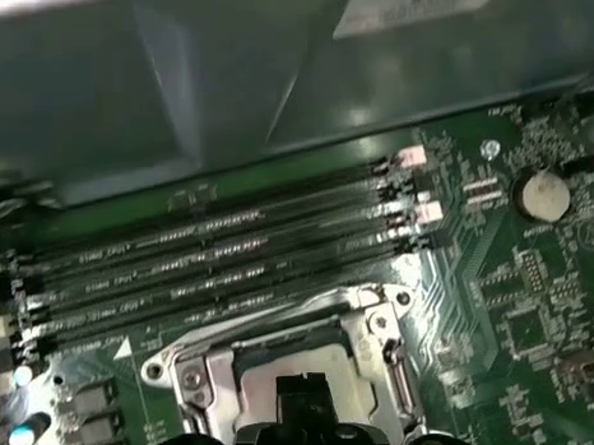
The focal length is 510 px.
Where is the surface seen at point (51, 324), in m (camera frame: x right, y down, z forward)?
(-0.083, 0.035, 0.169)

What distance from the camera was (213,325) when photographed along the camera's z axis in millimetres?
181

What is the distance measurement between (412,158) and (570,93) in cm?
8.4

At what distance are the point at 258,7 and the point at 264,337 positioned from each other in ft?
0.430

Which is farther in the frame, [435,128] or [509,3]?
[435,128]

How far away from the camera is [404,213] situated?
0.190m

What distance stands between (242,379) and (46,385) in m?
0.067

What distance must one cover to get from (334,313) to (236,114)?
0.306 ft

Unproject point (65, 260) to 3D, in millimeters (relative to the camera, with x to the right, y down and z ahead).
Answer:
(-81, 13, 173)

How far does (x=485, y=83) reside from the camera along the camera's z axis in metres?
0.167

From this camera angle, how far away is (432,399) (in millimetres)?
193

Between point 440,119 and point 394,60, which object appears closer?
point 394,60

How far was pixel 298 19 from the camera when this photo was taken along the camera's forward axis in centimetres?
7.7

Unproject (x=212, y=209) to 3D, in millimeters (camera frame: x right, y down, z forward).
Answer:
(-31, -5, 183)

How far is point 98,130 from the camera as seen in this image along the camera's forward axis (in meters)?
0.106

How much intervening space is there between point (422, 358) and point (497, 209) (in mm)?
66

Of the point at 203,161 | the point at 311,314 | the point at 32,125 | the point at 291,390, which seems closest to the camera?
the point at 32,125

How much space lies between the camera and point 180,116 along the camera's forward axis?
0.110 m

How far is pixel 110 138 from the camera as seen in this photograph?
11.3 centimetres

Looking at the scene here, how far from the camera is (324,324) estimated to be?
183mm

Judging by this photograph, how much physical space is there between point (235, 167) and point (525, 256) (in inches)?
4.70

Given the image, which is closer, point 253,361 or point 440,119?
point 253,361

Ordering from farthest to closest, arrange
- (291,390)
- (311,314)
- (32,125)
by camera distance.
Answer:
(311,314) > (291,390) > (32,125)
